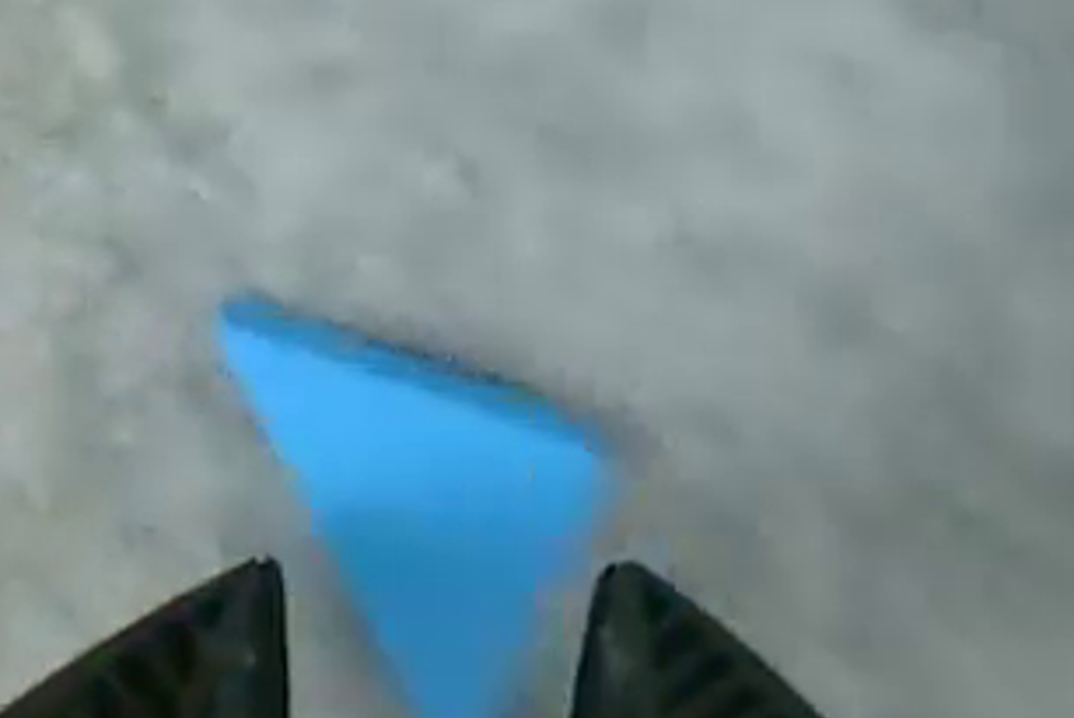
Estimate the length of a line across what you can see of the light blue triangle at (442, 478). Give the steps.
Real size ≈ 2.5 cm
Endpoints: (323, 544), (568, 410)
Apparent size = √((568 − 323)² + (544 − 410)²) = 279 px
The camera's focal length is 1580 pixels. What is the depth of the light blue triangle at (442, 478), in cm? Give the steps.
Depth = focal length × real size / apparent size = 1580 × 2.5 / 279 = 14.2 cm
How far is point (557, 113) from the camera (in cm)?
13.3
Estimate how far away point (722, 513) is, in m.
0.151
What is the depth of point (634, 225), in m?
0.138
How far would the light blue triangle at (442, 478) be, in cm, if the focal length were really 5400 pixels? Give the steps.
Depth = focal length × real size / apparent size = 5400 × 2.5 / 279 = 48.4 cm
